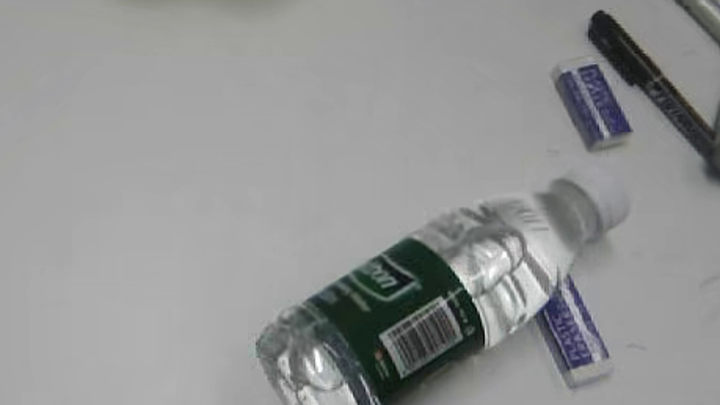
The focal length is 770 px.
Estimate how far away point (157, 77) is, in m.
0.41
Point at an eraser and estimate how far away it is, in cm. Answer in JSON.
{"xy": [598, 120], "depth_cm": 38.5}
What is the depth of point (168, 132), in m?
0.40
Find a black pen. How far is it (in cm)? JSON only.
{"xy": [606, 33], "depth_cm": 40.7}
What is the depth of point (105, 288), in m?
0.37
